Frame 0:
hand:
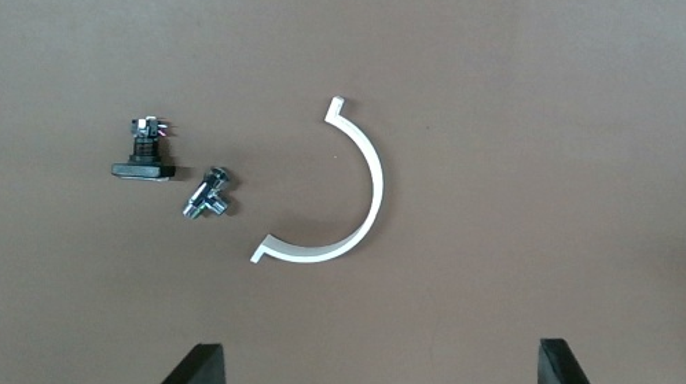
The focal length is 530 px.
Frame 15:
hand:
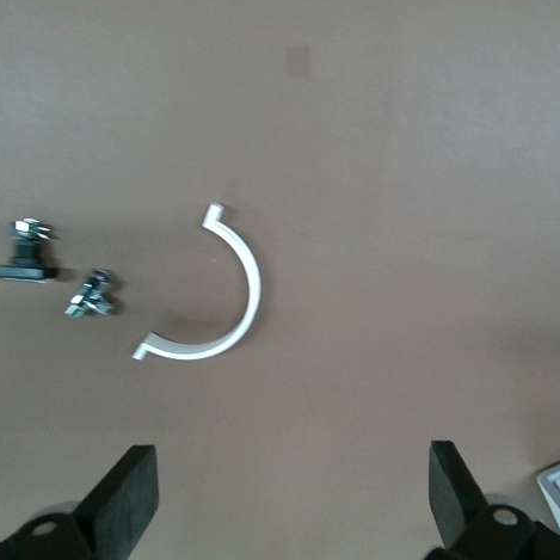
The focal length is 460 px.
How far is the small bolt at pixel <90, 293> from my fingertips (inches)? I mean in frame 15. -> 16.2 inches.
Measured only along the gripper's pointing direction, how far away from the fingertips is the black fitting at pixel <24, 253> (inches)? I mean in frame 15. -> 12.5 inches.
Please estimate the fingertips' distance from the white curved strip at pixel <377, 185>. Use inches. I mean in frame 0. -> 15.0 inches.
